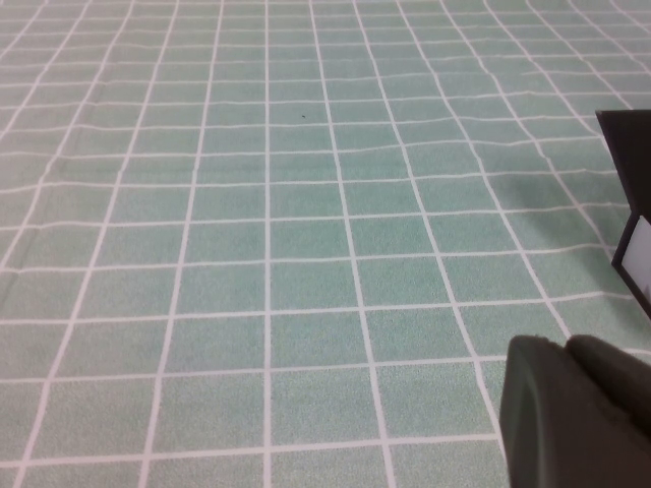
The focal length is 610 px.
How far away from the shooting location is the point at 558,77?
0.52 meters

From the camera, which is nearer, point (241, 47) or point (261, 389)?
point (261, 389)

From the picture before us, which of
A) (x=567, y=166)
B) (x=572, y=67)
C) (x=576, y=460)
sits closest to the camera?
(x=576, y=460)

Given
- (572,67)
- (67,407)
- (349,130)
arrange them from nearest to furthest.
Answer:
(67,407), (349,130), (572,67)

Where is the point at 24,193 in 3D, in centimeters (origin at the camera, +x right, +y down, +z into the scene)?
(-18.3, -3.7, 38.2)

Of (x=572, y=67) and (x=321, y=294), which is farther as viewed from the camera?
(x=572, y=67)

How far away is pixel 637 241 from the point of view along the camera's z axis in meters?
0.31

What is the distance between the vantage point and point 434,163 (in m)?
0.41

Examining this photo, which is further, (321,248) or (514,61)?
(514,61)

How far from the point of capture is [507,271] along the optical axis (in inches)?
12.90

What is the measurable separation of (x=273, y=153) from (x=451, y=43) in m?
0.25

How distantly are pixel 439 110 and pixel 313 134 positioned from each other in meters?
0.10

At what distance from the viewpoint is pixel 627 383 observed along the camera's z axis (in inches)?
3.56

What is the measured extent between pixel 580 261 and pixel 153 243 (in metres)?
0.23

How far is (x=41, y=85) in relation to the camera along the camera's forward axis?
50.3cm

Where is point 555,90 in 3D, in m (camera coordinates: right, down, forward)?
(0.188, -0.130, 0.497)

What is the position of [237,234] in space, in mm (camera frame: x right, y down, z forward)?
(-48, -11, 353)

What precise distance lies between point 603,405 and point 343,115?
1.316 ft

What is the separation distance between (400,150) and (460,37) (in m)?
0.23

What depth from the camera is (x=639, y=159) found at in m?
0.32

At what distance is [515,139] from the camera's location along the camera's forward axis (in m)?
0.43

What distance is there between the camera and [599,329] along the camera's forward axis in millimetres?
295

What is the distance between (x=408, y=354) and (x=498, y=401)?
0.04 metres
